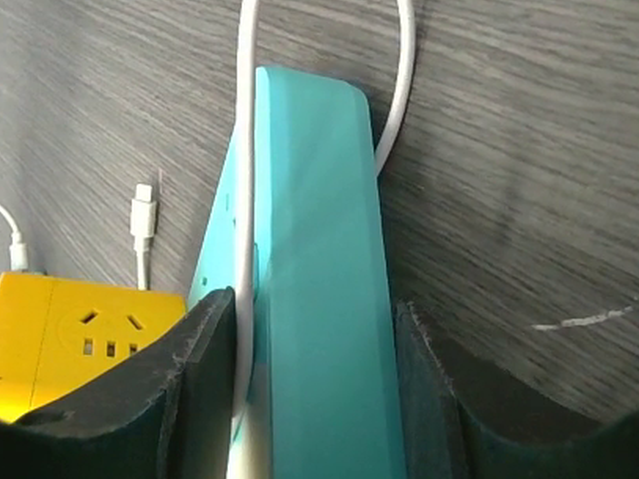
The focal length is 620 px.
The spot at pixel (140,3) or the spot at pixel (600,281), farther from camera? The spot at pixel (140,3)
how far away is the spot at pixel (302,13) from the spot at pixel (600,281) About 12 cm
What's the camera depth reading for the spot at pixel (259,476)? About 12 cm
